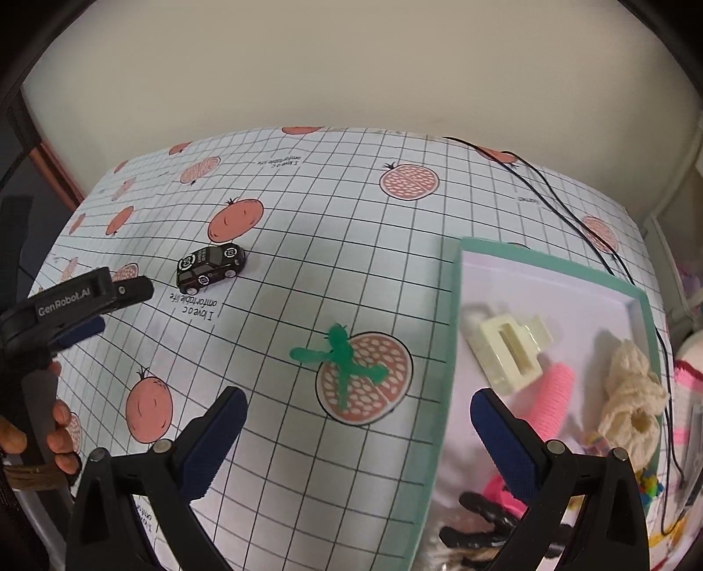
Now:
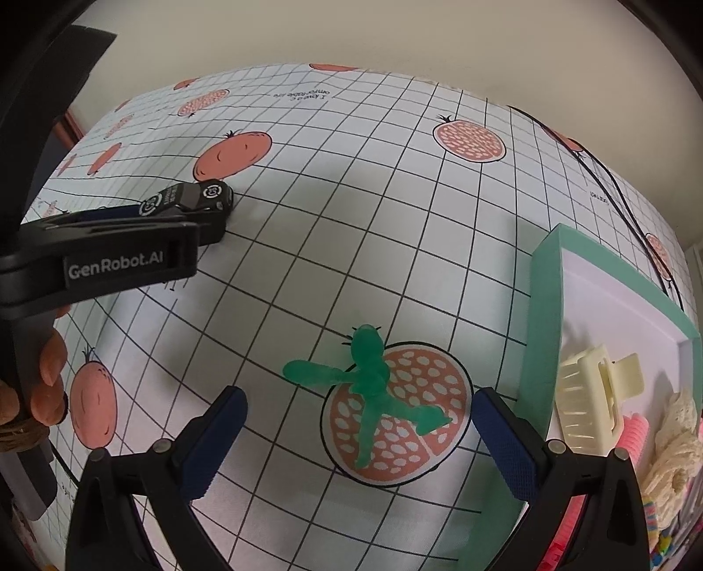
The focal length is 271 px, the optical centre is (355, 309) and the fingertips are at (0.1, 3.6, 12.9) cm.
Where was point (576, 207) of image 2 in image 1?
[501, 215]
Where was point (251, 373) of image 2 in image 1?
[270, 363]
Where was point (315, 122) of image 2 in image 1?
[292, 187]
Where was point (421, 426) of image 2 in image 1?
[377, 382]
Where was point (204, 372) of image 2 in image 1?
[239, 368]
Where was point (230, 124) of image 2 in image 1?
[229, 192]
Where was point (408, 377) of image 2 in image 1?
[366, 353]
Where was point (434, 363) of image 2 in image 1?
[383, 343]
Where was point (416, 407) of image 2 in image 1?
[373, 371]
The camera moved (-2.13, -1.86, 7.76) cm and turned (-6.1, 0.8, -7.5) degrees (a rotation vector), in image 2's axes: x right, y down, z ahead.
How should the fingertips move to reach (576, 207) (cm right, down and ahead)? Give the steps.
Same point in image 1: (501, 215)
Lens distortion: too large to triangulate
Estimated depth ~ 15.9 cm
Right of the camera ~ 18.6 cm
Down from the camera ~ -8.5 cm
Offset = (right, down, depth) - fingertips = (18.6, -8.5, 15.9) - (0.1, 3.6, 12.9) = (18.5, -12.1, 3.0) cm
Between the fingers? no
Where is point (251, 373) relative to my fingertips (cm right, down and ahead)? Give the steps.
Same point in image 1: (270, 363)
Lens distortion: small
Without the rotation = (270, 363) rotated by (6.1, -0.8, 7.5) degrees = (263, 322)
Disparity in y = 322 - 373 = -51 px
Pixels from centre = 322 - 309 = 13 px
Depth = (focal length * move down - pixels from centre * move ahead) / disparity = (271 * (-1.86) - 13 * 7.76) / (-51) = (-504.06 - 100.88) / (-51) = -604.94 / (-51) = 11.9 cm
Right of the camera ~ -4.9 cm
Down from the camera ~ 3.0 cm
Offset = (right, down, depth) - fingertips = (-4.9, 3.0, 11.9) - (0.1, 3.6, 12.9) = (-5.0, -0.6, -1.0) cm
Between the fingers? no
